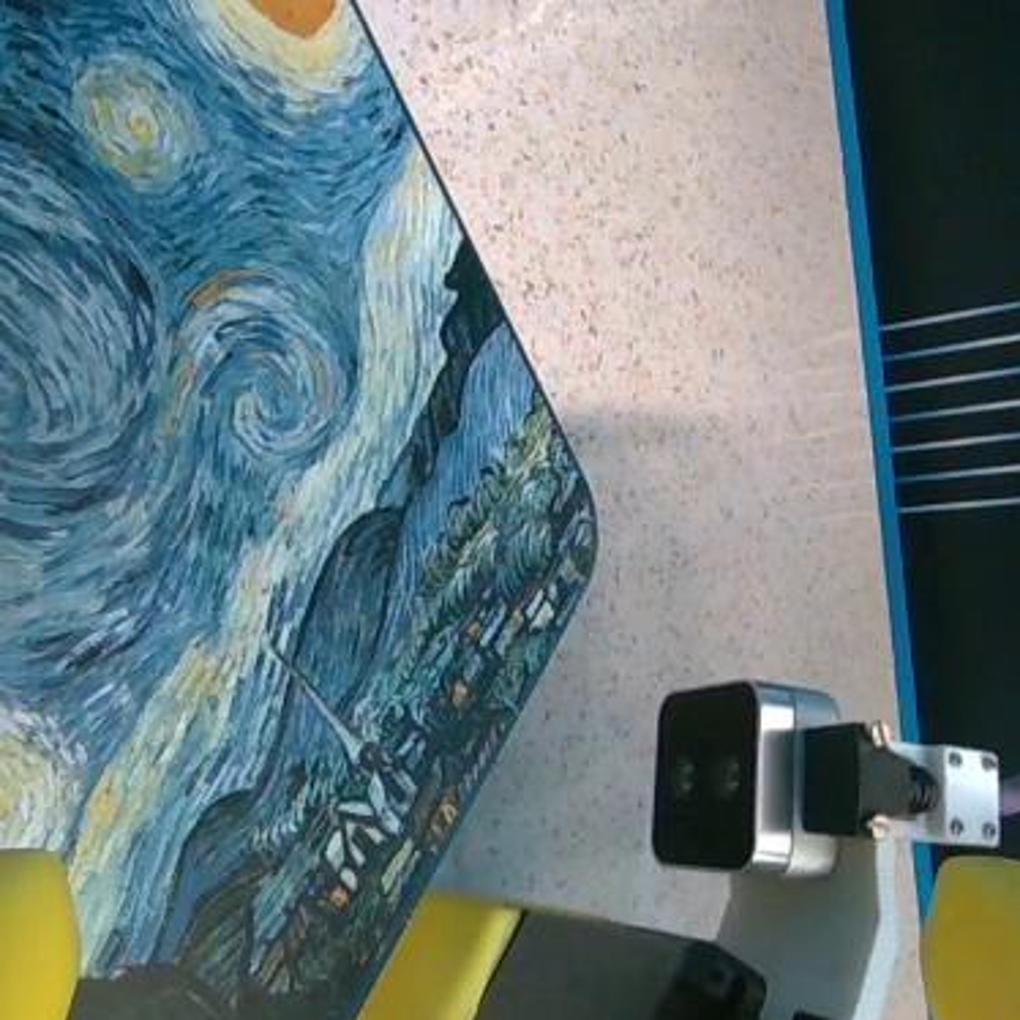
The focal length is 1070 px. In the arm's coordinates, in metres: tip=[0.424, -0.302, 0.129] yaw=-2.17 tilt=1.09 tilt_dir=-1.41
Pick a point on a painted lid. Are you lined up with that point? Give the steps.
Painted lid: at (17, 415)
Going straight down, the gripper lands at: (184, 869)
Gap right in the image ~ -0.025 m
Gap up in the image ~ 0.047 m
Image right, in the arm's axes = (cos(yaw), sin(yaw)) = (cos(-2.17), sin(-2.17)) = (-0.564, -0.826)
Image up, in the arm's axes = (-sin(yaw), cos(yaw)) = (0.826, -0.564)
Move = gap right * image right + gap up * image up = -0.025 * (-0.564, -0.826) + 0.047 * (0.826, -0.564) = (0.053, -0.006) m
Target = tip + move = (0.424, -0.302) + (0.053, -0.006) = (0.477, -0.308) m
Length of the move = sqrt(0.053**2 + (-0.006)**2) = 0.053 m
Lined up (within 0.02 m)? 0.053 >= 0.02, so no
